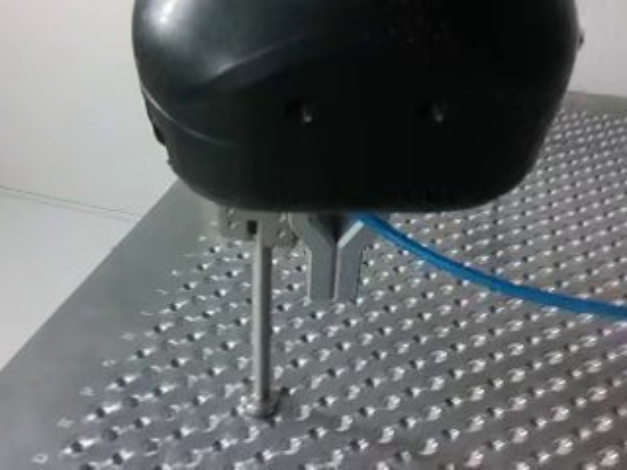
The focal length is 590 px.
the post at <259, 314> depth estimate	25 cm
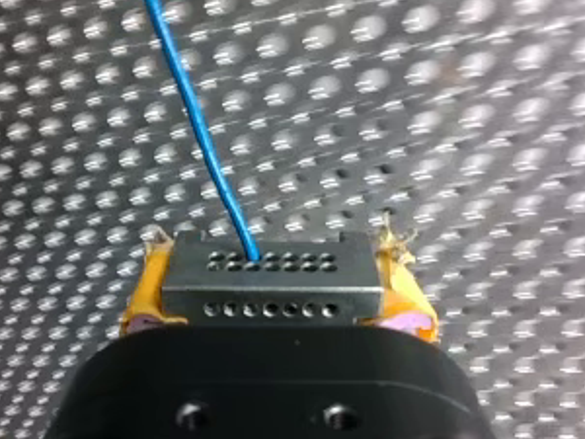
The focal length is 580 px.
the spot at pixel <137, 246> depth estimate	31 cm
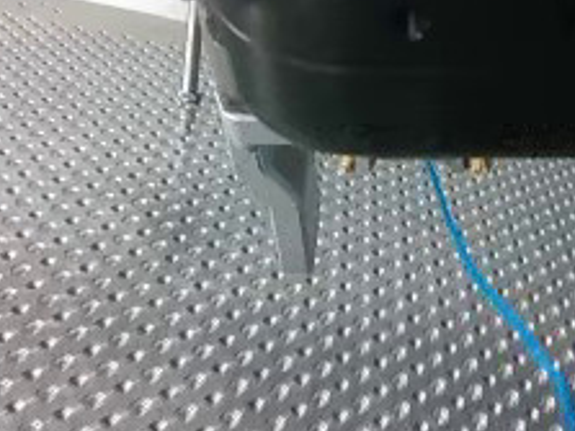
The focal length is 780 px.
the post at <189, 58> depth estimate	61 cm
